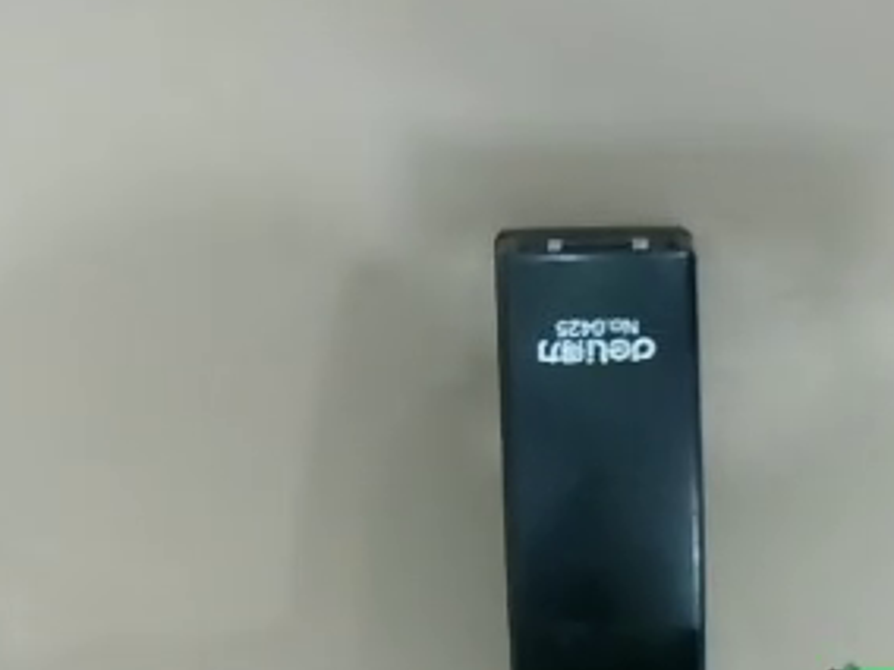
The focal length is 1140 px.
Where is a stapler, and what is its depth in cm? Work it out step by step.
Location: (605, 640)
Edge pixels: (509, 612), (704, 605)
Size in pixels = √((704 − 509)² + (612 − 605)²) = 195 px
Physical size ≈ 2.8 cm
Depth = focal length × physical size / size in pixels = 1140 × 2.8 / 195 = 16.4 cm
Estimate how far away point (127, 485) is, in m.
0.194
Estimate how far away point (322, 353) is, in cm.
19.0
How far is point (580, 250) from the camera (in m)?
0.155
